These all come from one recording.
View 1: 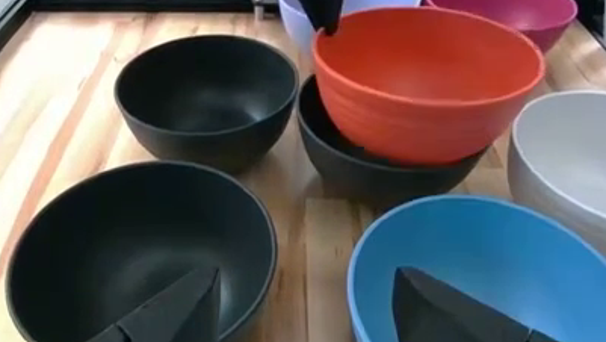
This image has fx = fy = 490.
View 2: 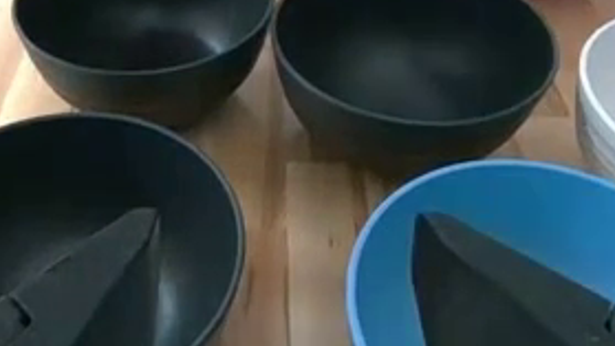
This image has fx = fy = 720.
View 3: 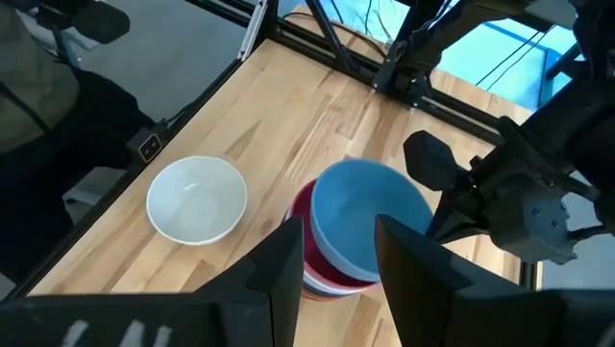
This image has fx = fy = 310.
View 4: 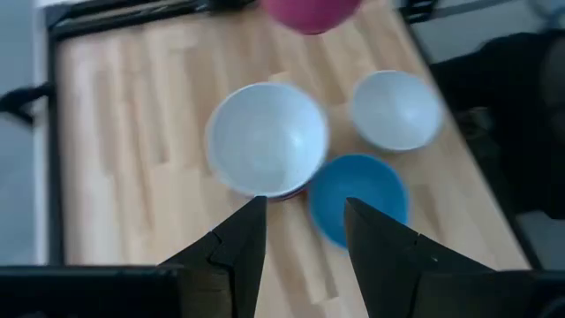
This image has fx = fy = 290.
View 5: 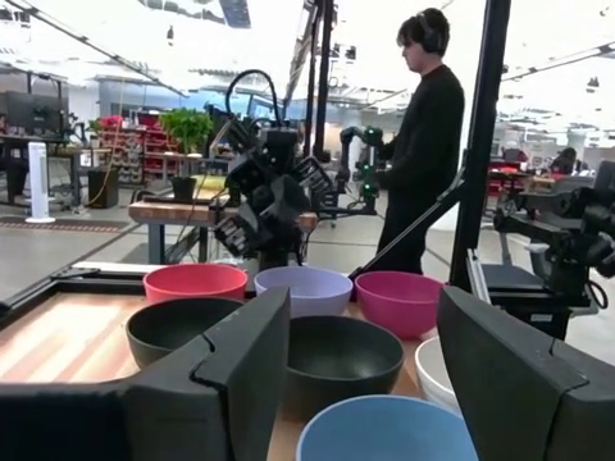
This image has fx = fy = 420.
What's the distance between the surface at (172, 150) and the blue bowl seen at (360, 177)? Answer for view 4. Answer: 343 mm
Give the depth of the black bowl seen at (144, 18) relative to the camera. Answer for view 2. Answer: 464 mm
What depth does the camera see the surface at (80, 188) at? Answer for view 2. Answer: 340 mm
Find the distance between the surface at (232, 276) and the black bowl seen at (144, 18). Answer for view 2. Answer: 252 mm
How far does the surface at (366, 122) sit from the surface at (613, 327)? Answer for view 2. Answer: 270 mm
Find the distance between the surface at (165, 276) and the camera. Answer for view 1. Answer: 332 mm
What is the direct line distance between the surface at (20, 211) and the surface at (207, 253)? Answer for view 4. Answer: 1778 mm
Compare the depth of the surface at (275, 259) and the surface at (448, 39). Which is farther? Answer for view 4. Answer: the surface at (448, 39)
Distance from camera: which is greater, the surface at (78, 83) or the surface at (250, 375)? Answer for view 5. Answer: the surface at (78, 83)
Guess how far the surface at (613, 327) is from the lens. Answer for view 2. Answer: 73 mm
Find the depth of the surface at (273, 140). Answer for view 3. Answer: 656 mm
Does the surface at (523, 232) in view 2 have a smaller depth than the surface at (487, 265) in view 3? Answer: yes
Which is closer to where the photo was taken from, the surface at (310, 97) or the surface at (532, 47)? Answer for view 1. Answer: the surface at (532, 47)
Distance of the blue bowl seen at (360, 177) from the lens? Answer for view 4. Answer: 485 mm
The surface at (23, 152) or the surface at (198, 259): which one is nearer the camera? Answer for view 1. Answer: the surface at (198, 259)
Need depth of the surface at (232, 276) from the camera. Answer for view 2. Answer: 272 mm
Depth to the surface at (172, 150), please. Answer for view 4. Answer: 531 mm
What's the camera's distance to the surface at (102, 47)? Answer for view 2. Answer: 446 mm
